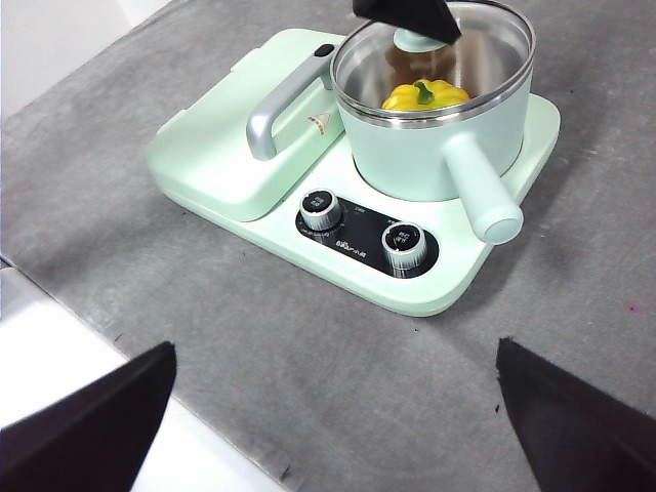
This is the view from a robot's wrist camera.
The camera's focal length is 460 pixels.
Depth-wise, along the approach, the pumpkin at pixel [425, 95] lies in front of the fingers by 30 cm.
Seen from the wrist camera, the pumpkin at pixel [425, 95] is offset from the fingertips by 7 cm right.
